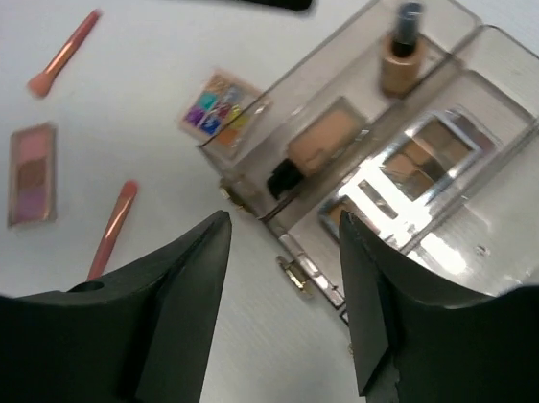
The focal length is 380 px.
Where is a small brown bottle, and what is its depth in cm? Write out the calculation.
Location: (403, 46)
Opposite edges: (382, 46), (426, 48)
Span in the image = √((426 − 382)² + (48 − 46)²) = 44 px
True span ≈ 3.4 cm
Depth = focal length × true span / span in the image = 380 × 3.4 / 44 = 29.4 cm
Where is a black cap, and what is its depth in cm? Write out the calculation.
Location: (284, 178)
Opposite edges: (270, 192), (295, 167)
Span in the image = √((295 − 270)² + (192 − 167)²) = 35 px
True span ≈ 3.0 cm
Depth = focal length × true span / span in the image = 380 × 3.0 / 35 = 32.6 cm
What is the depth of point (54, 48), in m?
0.43
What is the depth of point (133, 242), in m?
0.35
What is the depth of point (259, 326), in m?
0.31
